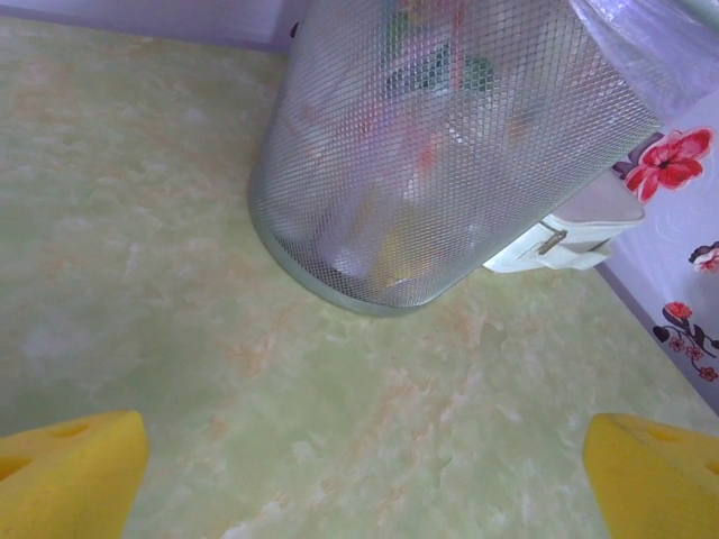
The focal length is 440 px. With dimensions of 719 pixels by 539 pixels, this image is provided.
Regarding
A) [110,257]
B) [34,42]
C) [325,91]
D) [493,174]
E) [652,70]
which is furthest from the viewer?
[34,42]

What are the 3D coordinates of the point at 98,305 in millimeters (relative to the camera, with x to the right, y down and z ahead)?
(-161, 23, 271)

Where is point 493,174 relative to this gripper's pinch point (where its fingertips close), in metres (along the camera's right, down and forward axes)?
(0.074, -0.083, 0.153)

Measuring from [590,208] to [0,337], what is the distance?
0.524 meters

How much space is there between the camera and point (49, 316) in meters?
0.254

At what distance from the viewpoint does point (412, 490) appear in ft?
0.982

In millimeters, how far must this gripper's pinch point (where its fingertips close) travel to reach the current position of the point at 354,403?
231

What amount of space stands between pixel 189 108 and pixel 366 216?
0.758 feet

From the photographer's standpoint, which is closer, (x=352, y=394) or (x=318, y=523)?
(x=318, y=523)

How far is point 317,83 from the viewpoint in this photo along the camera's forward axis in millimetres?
274

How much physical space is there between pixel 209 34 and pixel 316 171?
0.320 metres

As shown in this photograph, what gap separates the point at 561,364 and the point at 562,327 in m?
0.055

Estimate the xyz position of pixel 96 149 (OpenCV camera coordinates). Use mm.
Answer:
(-202, -91, 335)

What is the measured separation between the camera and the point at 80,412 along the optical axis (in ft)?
0.770

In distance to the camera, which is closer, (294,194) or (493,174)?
(493,174)

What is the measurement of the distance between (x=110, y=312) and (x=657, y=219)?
67.6cm

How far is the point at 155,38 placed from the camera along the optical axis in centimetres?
44.6

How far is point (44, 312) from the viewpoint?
10.01 inches

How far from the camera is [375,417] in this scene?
31.8 cm

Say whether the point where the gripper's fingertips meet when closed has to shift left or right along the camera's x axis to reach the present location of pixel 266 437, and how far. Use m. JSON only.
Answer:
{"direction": "left", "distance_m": 0.059}

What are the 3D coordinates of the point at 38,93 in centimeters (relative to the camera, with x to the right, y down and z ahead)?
(-24.9, -13.6, 33.9)

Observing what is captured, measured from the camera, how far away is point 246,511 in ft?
0.804

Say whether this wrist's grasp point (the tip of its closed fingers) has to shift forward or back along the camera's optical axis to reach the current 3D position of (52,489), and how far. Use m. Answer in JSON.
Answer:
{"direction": "back", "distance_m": 0.027}

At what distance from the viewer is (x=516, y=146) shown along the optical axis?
231 millimetres

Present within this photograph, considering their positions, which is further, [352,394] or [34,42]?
[34,42]

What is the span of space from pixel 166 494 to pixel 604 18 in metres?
0.303

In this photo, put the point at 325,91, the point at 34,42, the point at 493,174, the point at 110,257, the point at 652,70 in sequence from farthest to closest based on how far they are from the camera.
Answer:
the point at 34,42 → the point at 110,257 → the point at 325,91 → the point at 493,174 → the point at 652,70
